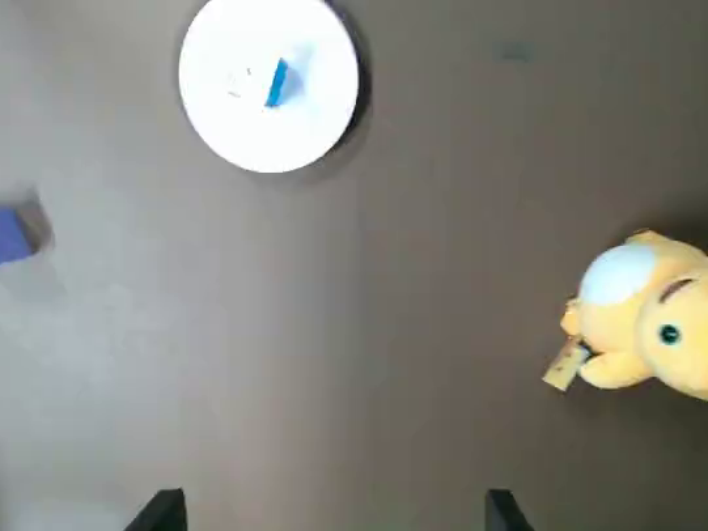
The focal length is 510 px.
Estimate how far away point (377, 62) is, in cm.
53.1
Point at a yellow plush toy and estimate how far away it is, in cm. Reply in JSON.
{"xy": [664, 310], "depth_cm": 41.7}
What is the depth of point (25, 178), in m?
0.572
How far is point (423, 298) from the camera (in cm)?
60.0
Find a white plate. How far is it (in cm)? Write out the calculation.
Position in the image: (233, 33)
Opposite edges: (179, 86), (357, 86)
Size in the image = 357 − 179 = 178 px
Physical size ≈ 18.6 cm
Distance = focal length × physical size / size in the image = 510 × 18.6 / 178 = 53.3 cm
